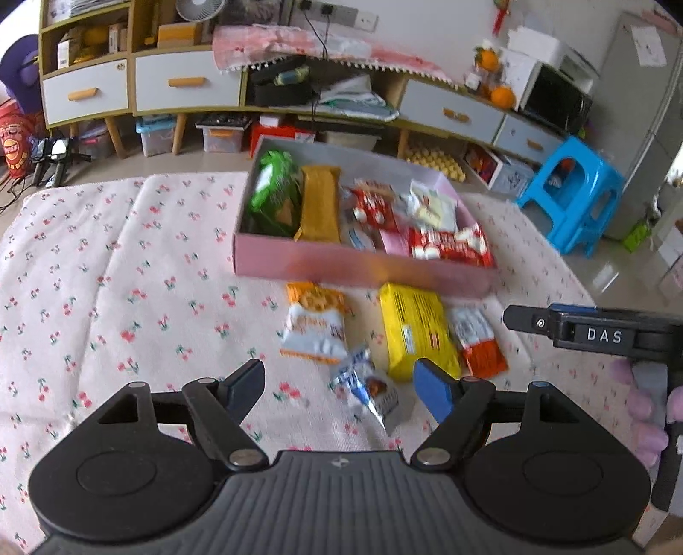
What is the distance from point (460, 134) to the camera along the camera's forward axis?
3.594 feet

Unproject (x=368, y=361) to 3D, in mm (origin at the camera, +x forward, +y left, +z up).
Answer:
(216, -21, -49)

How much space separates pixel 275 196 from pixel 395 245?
118 millimetres

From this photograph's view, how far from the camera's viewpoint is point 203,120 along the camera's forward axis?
888 millimetres

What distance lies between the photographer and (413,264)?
262 millimetres

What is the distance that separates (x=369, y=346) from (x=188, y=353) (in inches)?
5.38

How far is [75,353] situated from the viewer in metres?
0.175

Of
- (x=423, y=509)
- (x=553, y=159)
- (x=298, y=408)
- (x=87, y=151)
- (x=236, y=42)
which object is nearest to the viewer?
(x=423, y=509)

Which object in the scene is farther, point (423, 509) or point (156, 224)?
point (156, 224)

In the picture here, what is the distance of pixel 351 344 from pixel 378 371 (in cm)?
3.7

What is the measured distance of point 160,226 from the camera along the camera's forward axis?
0.907 ft

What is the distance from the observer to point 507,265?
0.370 metres

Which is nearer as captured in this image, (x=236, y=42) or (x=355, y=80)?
(x=236, y=42)

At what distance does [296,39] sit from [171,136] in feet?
1.782

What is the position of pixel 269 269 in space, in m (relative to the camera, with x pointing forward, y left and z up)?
(0.254, 0.056, 0.017)

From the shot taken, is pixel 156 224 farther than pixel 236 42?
No

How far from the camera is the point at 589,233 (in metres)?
1.059

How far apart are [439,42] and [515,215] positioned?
3.524 feet

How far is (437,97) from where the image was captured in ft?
3.130

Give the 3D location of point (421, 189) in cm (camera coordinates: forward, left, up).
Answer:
(35.6, -9.9, 11.9)

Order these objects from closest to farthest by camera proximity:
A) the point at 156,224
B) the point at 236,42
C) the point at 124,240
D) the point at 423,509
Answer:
the point at 423,509
the point at 124,240
the point at 156,224
the point at 236,42

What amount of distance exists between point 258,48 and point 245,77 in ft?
0.347

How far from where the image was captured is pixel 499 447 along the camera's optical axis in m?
0.059
